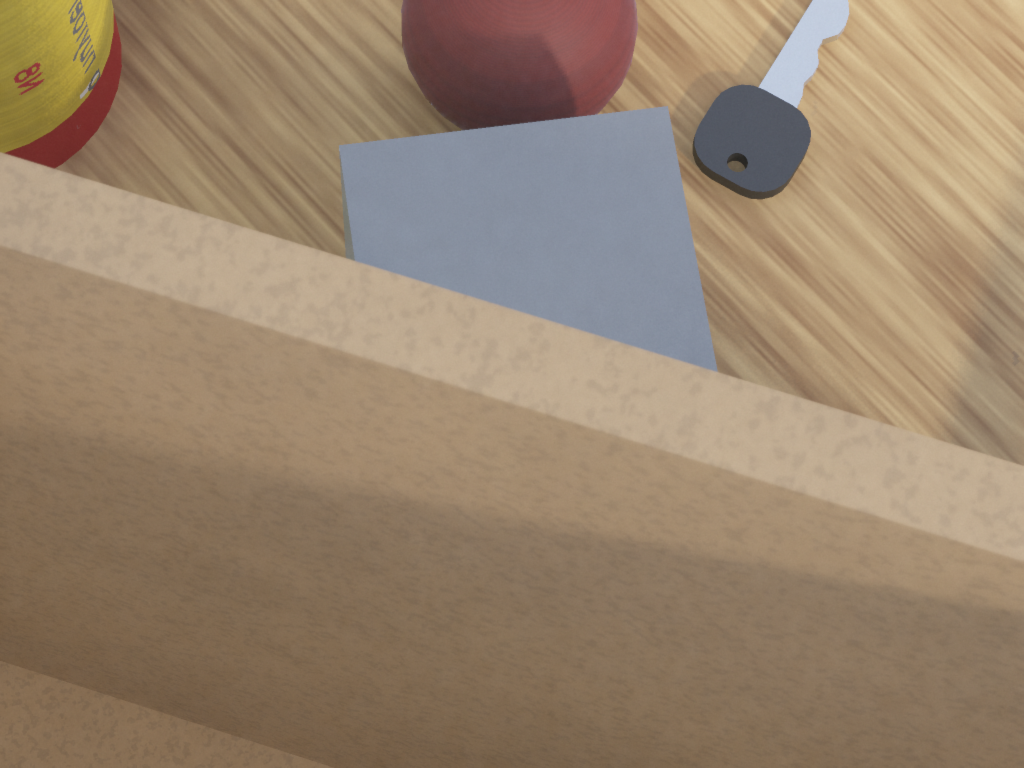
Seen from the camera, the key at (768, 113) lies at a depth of 48 centimeters.
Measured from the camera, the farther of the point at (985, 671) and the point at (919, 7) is the point at (919, 7).
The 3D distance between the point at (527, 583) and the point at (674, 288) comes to 13 centimeters.
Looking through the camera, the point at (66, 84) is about 45 centimeters away.
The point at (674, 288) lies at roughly 41 centimeters from the camera.
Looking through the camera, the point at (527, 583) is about 28 centimeters away.
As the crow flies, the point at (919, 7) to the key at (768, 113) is 4 centimeters.
